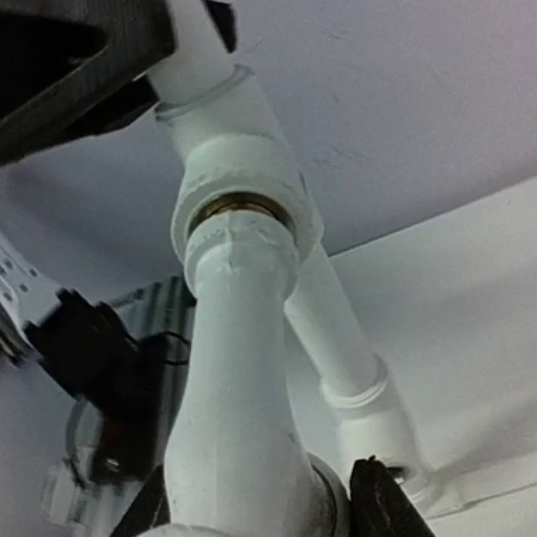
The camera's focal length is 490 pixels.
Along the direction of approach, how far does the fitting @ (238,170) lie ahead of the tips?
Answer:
5.6 cm
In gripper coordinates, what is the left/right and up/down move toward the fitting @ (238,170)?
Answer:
0.9 cm left, 5.0 cm up
